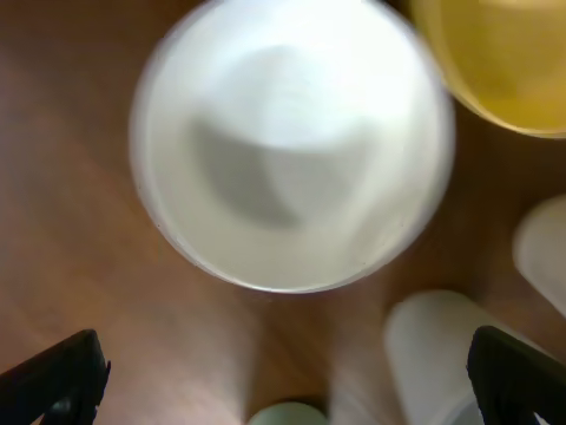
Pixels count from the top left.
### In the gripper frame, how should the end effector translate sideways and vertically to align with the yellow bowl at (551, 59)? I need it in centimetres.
right: 12.7 cm, up: 5.8 cm

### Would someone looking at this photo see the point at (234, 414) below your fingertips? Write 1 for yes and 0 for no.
1

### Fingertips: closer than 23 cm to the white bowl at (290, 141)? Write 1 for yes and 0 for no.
1

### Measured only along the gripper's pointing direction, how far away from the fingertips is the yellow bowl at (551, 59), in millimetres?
129 mm

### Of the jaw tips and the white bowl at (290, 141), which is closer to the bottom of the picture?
the jaw tips

